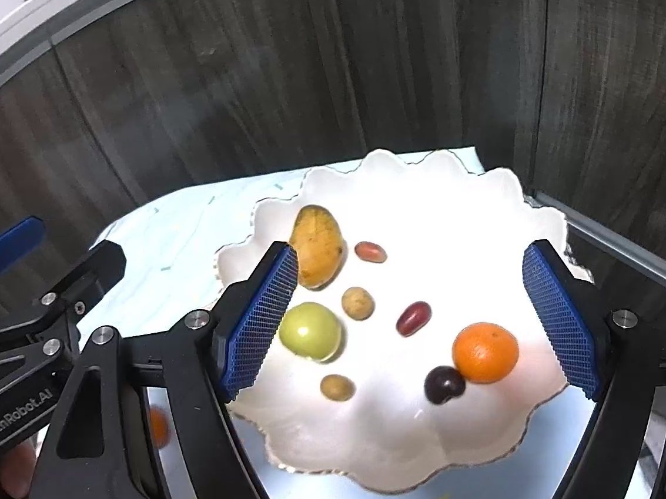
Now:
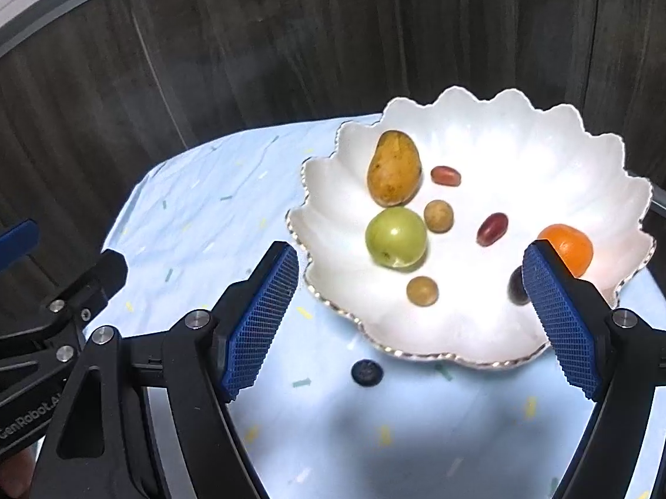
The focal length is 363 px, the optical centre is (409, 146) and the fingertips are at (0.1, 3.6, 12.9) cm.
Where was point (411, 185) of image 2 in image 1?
[330, 268]
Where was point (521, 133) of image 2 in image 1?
[453, 201]
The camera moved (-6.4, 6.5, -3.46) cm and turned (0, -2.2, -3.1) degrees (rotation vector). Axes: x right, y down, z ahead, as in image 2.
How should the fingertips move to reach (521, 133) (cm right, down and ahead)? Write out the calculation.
Match in image 1: (453, 201)
Lens distortion: small
With the camera's turn undone = (453, 201) rotated by (0, 2.2, 3.1) degrees = (464, 204)
Shift in y = 204 − 133 = 71 px
Pixels from centre = 204 − 146 = 58 px
Depth = (focal length × move down − pixels from centre × move ahead) ÷ shift = (363 × 6.5 − 58 × (-3.46)) ÷ 71 = (2359.5 − (-200.68)) ÷ 71 = 2560.18 ÷ 71 = 36.1 cm
Right of the camera ≈ 11.5 cm
Down from the camera ≈ -1.4 cm
From the fingertips = (right, down, depth) − fingertips = (11.5, -1.4, 36.1) − (0.1, 3.6, 12.9) = (11.4, -5.0, 23.2) cm
Between the fingers? no
